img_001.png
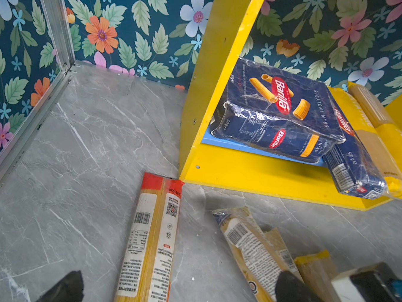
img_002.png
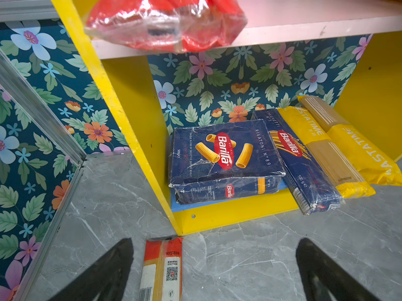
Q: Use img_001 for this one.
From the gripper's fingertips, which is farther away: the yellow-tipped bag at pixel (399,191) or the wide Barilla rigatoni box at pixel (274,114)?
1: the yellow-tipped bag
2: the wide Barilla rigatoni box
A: 1
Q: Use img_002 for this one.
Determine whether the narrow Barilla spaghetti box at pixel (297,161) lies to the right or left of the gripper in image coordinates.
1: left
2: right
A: 2
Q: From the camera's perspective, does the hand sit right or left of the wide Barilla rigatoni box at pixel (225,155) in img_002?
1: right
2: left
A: 2
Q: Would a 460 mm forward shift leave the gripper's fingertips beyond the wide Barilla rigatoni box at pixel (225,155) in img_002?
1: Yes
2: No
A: 1
